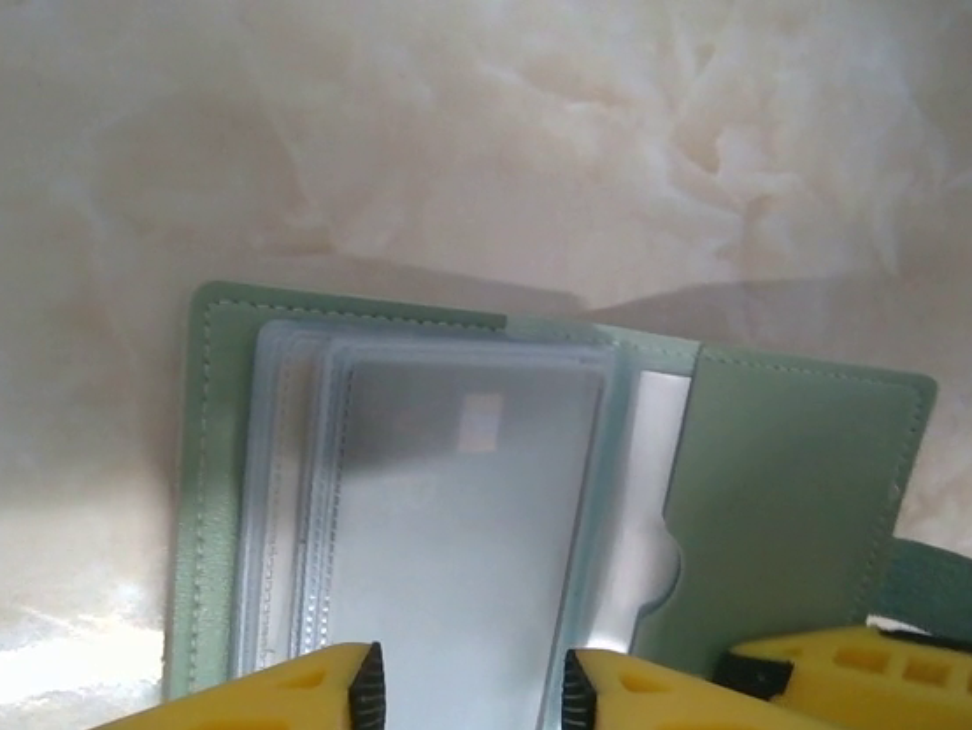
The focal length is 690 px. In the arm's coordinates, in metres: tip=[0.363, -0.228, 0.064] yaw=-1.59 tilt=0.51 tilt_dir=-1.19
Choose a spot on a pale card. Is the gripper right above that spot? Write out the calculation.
Pale card: pixel (472, 562)
Going straight down, the gripper lands at: (370, 556)
Offset right in the picture ≈ 0.021 m
Offset up in the picture ≈ -0.006 m
Picture right, in the arm's axes = (cos(yaw), sin(yaw)) = (cos(-1.59), sin(-1.59)) = (-0.019, -1.000)
Picture up, in the arm's axes = (-sin(yaw), cos(yaw)) = (1.000, -0.019)
Move = offset right × picture right + offset up × picture up = 0.021 × (-0.019, -1.000) + (-0.006) × (1.000, -0.019) = (-0.006, -0.021) m
New position = tip + move = (0.363, -0.228) + (-0.006, -0.021) = (0.357, -0.249) m
Distance to move = √((-0.006)² + (-0.021)²) = 0.022 m
Lined up (within 0.02 m)? 0.022 ≥ 0.02, so no
